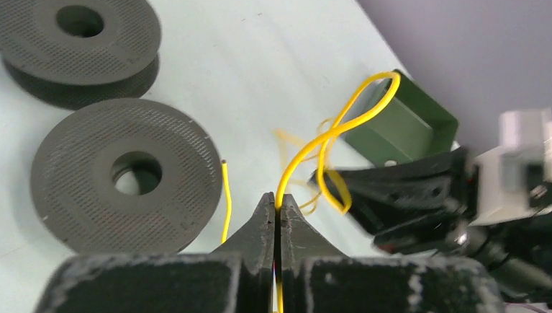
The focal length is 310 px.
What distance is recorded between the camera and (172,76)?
50.4 centimetres

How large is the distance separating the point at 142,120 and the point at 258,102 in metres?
0.215

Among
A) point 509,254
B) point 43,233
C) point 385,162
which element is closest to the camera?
point 509,254

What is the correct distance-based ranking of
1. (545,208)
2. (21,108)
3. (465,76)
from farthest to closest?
(465,76), (21,108), (545,208)

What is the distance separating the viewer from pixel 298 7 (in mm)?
694

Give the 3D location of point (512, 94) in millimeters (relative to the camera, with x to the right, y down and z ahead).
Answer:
(500, -132, 641)

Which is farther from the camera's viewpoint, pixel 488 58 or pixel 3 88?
pixel 488 58

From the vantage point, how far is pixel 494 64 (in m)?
0.649

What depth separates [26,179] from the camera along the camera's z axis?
0.372 meters

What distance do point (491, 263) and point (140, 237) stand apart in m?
0.329

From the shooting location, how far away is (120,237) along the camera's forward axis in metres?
0.324

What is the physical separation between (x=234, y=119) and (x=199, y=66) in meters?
0.112

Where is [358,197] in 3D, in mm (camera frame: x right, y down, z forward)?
(72, 36, 271)

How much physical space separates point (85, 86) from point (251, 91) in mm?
255

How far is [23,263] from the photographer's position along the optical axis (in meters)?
0.338

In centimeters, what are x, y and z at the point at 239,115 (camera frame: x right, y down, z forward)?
(-6.1, -6.7, 52.0)

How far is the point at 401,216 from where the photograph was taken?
0.248 meters

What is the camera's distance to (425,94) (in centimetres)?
64.2

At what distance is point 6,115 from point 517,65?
0.870 m

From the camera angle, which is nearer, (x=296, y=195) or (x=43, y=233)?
(x=43, y=233)

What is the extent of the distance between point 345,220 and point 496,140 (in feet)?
1.494

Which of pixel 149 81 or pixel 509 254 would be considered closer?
pixel 509 254

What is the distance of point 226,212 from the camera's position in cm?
44.4
